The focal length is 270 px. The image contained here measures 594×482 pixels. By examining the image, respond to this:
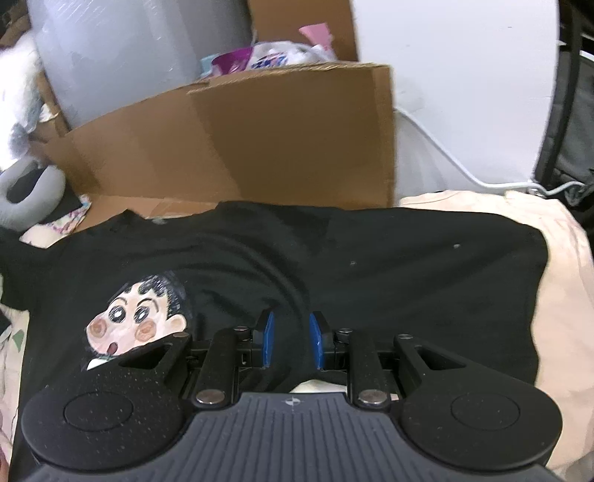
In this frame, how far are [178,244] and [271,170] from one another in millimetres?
174

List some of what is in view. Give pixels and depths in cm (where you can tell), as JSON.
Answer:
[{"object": "cream sheet", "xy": [557, 296]}, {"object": "black T-shirt", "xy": [334, 266], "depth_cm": 29.6}, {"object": "white cable", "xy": [463, 171]}]

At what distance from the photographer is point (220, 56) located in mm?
325

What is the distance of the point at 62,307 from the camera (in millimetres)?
346

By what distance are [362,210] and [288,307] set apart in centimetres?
14.1

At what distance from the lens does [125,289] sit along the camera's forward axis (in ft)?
1.134

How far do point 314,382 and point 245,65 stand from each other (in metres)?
0.408

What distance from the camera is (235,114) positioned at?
306 mm

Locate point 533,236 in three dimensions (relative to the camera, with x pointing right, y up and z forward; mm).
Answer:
(230, 14, 197)

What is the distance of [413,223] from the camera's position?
0.272 m

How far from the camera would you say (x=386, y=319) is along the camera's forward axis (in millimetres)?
231

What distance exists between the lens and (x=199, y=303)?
1.023 ft

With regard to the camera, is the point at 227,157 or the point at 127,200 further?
the point at 127,200

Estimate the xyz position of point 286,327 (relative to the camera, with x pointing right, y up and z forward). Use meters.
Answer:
(-0.010, -0.075, 0.268)

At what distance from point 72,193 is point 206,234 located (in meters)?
0.531

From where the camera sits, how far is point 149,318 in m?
0.307

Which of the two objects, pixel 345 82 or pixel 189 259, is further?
pixel 189 259

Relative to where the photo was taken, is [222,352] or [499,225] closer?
[222,352]
